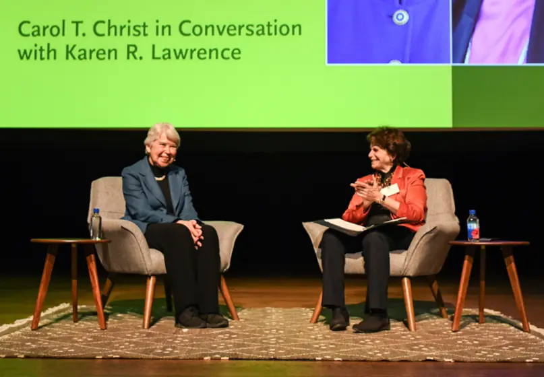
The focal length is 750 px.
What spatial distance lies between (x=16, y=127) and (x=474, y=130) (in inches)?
130

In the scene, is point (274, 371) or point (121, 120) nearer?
point (274, 371)

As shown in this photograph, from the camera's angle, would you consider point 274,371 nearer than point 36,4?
Yes

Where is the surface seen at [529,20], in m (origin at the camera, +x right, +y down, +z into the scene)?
(1.66, -1.09, 4.83)

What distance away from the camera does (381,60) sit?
486 cm

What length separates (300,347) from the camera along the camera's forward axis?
3055 millimetres

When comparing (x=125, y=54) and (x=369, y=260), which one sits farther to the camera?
(x=125, y=54)

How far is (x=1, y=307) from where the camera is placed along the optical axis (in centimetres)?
426

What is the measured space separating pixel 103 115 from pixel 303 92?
1306 millimetres

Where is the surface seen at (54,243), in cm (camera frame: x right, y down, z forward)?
(-103, 26, 355)

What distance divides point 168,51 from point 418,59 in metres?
1.62

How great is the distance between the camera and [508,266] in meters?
3.59

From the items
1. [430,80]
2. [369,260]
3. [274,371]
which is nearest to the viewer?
[274,371]

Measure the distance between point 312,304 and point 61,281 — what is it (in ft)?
7.28

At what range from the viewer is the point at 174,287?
355 centimetres

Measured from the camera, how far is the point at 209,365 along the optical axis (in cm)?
273

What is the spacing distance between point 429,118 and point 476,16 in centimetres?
73

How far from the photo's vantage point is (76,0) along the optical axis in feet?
16.1

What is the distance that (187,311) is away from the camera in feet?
11.6

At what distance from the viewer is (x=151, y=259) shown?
11.9 feet

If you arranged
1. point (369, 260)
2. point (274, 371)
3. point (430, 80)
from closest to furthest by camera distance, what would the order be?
point (274, 371) → point (369, 260) → point (430, 80)

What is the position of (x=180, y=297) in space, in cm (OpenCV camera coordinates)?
(-43, 52, 354)

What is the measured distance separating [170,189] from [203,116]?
3.43 feet
